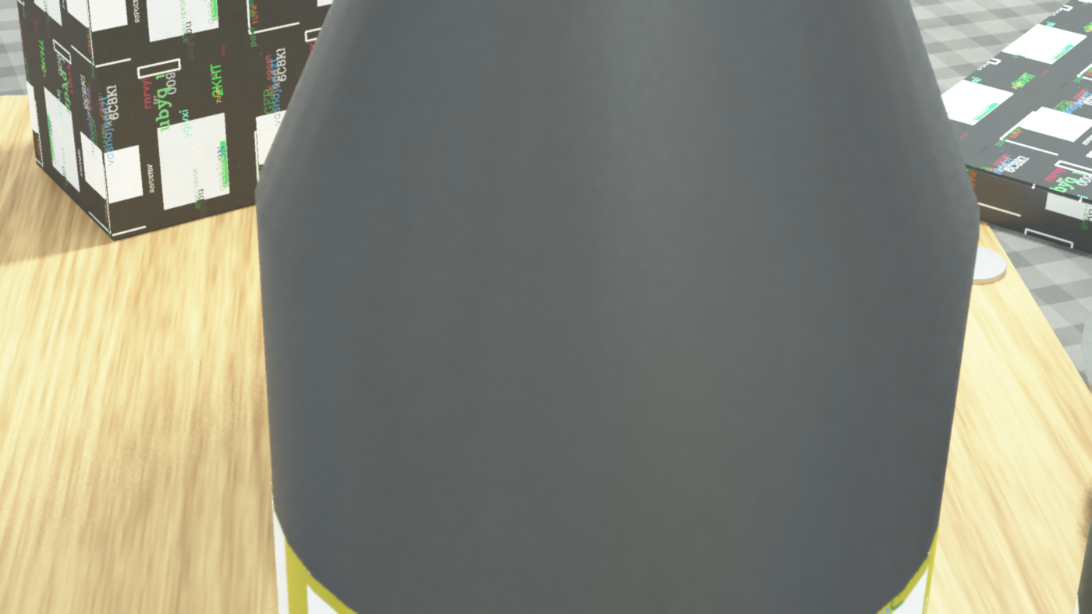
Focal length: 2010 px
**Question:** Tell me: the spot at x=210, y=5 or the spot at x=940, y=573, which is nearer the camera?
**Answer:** the spot at x=940, y=573

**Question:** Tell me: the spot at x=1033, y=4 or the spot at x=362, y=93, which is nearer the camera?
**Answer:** the spot at x=362, y=93

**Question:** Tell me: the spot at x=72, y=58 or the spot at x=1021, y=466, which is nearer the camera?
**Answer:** the spot at x=1021, y=466

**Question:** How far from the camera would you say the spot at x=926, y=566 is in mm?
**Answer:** 218 mm

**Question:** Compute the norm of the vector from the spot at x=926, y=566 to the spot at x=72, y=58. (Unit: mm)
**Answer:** 417 mm

